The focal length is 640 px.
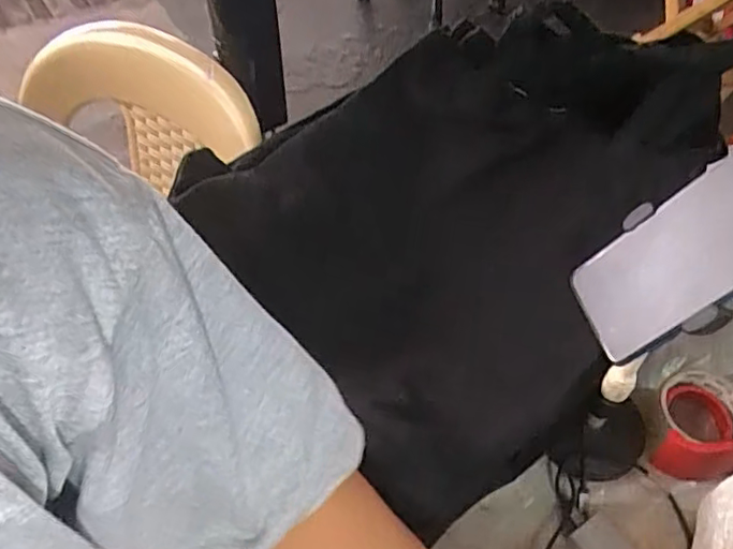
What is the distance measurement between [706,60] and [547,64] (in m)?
0.214

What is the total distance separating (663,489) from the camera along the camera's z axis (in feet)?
1.980

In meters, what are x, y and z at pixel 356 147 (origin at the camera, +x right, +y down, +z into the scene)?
(-0.008, -0.123, 0.618)

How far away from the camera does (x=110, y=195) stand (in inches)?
8.44

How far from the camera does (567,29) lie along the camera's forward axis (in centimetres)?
85.6

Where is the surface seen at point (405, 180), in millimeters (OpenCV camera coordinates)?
(38, -90, 607)

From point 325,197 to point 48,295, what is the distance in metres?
0.453

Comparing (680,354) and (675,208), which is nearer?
(675,208)

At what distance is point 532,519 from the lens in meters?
0.582

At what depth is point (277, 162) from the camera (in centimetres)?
66.4

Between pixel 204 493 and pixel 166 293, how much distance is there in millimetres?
125

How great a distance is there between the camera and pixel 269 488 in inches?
12.94

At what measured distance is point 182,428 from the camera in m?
0.273

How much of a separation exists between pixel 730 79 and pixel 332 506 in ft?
7.780

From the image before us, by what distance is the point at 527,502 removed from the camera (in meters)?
0.592

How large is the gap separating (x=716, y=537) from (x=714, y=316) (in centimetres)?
26.9

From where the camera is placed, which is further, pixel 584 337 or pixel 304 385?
pixel 584 337

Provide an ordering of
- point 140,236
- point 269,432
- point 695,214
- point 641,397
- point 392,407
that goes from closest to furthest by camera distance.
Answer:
point 140,236
point 269,432
point 695,214
point 392,407
point 641,397

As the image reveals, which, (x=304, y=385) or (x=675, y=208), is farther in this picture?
(x=675, y=208)

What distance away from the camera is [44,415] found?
193mm

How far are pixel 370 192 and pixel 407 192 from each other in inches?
1.45

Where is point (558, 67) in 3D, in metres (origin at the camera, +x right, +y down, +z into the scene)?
(0.254, -0.274, 0.827)

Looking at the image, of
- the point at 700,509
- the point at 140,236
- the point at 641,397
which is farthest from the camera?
the point at 641,397
